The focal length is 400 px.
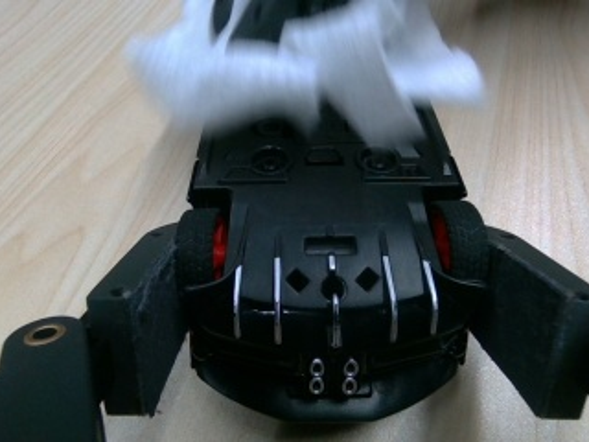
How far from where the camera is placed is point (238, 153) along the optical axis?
3.65 inches

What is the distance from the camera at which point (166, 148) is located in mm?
162

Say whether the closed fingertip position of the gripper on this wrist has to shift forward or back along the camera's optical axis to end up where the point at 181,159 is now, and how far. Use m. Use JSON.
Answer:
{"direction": "forward", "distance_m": 0.044}

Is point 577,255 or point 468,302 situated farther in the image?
point 577,255

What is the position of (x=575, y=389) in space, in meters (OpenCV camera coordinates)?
(0.046, 0.028, 0.066)

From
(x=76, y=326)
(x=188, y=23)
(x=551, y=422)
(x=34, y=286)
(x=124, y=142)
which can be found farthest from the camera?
(x=124, y=142)

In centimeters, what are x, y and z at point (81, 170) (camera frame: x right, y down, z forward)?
(-8.6, -2.1, 16.0)

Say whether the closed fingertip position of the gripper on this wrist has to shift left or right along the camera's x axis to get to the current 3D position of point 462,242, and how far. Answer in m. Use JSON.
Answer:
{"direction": "right", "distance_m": 0.024}

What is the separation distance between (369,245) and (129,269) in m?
0.044

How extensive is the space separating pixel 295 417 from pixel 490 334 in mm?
42

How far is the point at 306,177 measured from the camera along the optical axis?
3.45 inches

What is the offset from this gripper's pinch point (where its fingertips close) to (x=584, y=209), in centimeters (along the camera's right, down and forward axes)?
(8.4, -1.1, 1.4)

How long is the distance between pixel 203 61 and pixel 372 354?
78 millimetres

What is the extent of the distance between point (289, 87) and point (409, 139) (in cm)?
3.1

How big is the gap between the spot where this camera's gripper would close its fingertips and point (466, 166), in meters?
0.065

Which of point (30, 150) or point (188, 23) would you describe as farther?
point (30, 150)

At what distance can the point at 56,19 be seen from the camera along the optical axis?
0.226 meters

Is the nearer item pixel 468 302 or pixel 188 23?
pixel 468 302

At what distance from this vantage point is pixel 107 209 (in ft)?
0.487

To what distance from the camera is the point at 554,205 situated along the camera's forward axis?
0.130 meters

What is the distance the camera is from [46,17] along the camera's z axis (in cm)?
22.8

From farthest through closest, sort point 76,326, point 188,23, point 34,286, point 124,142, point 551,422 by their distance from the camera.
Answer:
point 124,142
point 34,286
point 188,23
point 551,422
point 76,326

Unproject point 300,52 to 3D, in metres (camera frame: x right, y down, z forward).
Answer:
(0.001, -0.036, 0.085)

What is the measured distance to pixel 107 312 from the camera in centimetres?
6.2

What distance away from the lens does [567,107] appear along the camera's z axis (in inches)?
5.94

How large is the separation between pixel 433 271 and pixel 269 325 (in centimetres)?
3.2

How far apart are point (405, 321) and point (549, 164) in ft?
0.335
